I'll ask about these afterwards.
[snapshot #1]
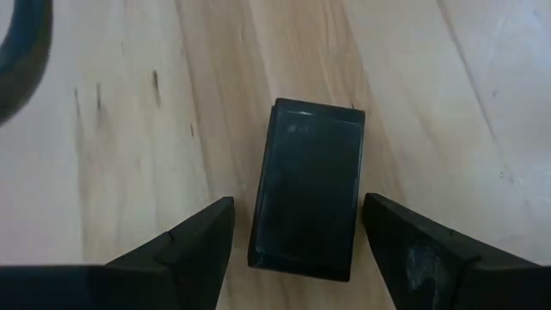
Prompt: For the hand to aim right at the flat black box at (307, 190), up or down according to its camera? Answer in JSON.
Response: {"estimate": "up"}

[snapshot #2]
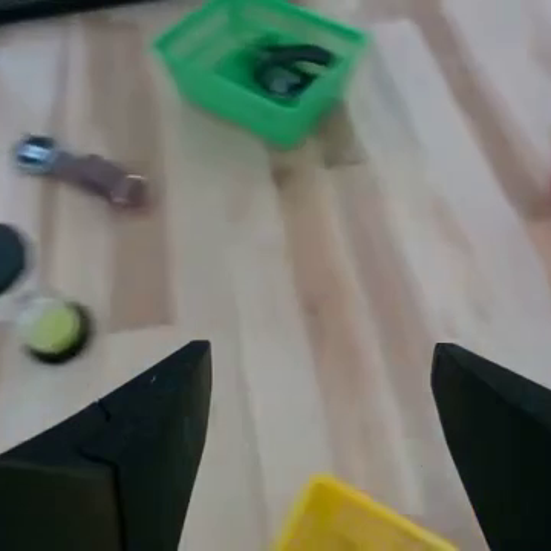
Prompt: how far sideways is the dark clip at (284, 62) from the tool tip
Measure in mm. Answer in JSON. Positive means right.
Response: {"right_mm": -4}

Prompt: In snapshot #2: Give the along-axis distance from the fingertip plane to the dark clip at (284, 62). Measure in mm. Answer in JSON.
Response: {"estimate_mm": 377}

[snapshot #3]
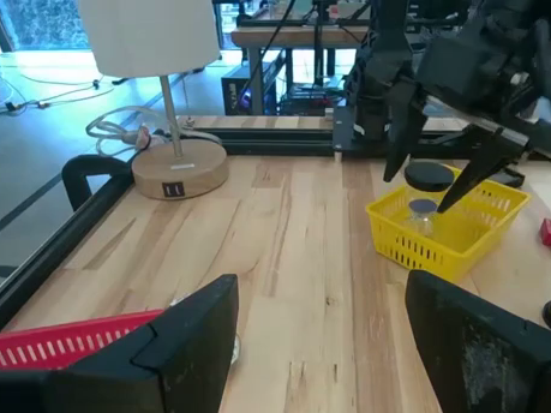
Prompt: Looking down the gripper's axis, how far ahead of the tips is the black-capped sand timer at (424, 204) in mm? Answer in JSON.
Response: {"estimate_mm": 270}

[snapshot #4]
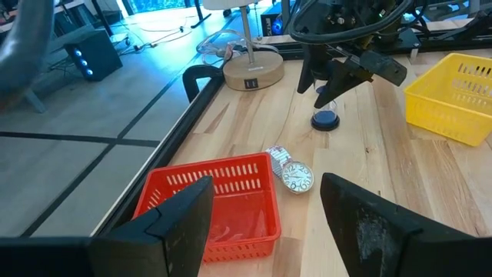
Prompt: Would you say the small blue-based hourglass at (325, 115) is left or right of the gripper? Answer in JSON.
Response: {"estimate": "right"}

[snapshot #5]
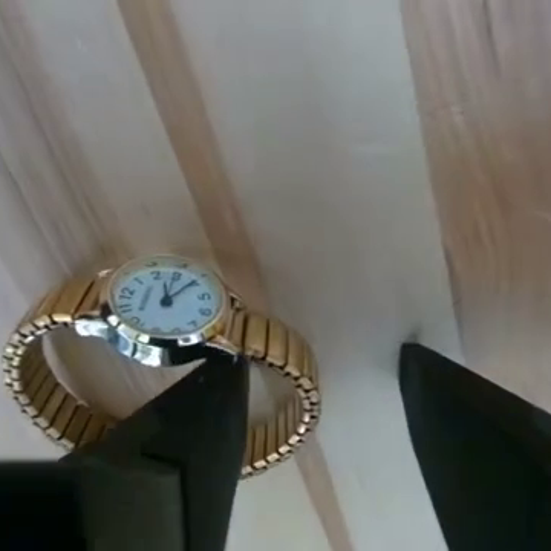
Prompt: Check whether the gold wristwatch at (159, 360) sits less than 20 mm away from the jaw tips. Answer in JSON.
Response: {"estimate": false}

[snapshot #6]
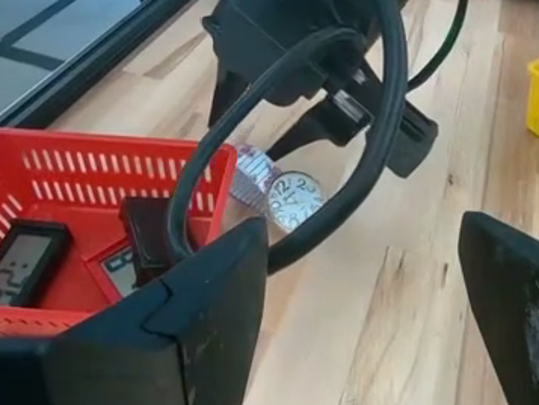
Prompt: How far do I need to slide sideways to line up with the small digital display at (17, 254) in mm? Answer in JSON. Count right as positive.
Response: {"right_mm": -184}

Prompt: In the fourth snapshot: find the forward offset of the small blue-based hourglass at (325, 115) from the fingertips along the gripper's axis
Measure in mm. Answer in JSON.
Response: {"estimate_mm": 299}

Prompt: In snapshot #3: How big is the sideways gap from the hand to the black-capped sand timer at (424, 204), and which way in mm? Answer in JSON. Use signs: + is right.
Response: {"right_mm": 120}

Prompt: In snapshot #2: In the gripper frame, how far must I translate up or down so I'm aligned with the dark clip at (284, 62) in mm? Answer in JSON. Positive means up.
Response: {"up_mm": 79}

